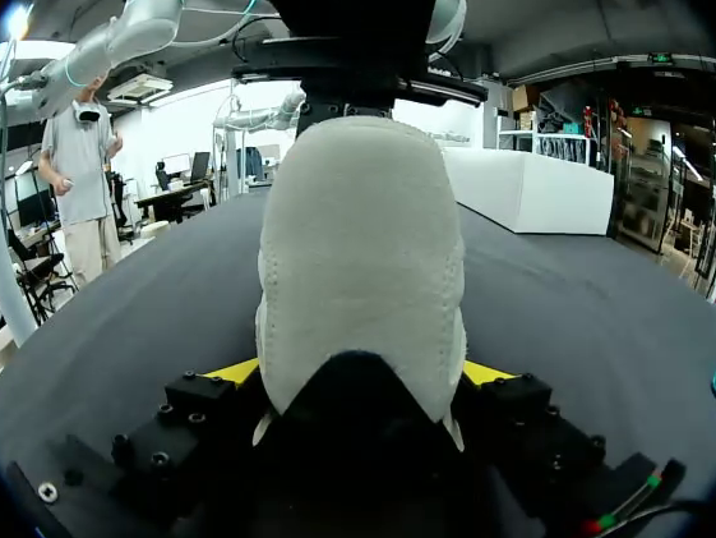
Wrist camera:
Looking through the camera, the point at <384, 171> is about 6.2 centimeters away.
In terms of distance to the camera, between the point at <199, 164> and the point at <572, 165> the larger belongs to the point at <199, 164>.
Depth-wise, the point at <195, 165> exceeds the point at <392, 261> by 169.8 centimeters.
